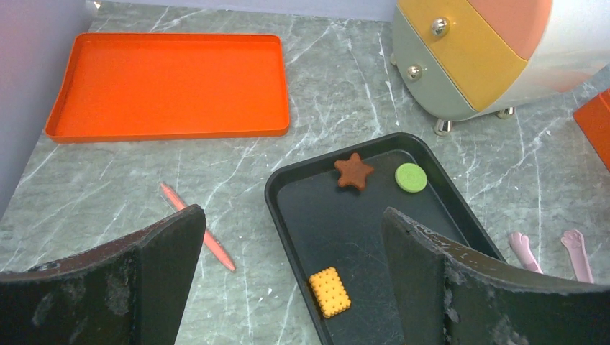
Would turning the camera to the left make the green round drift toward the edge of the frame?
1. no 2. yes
2
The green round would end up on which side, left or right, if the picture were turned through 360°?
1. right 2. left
1
